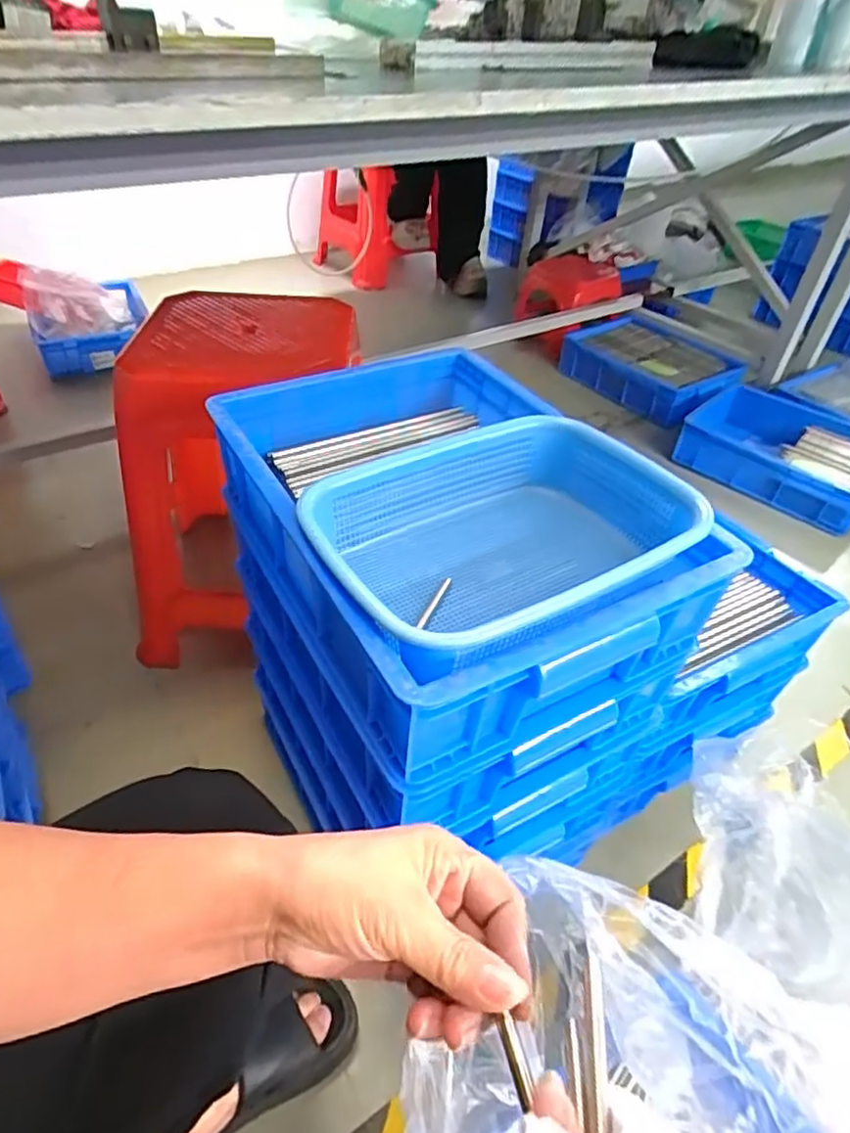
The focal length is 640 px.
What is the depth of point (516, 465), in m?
0.469
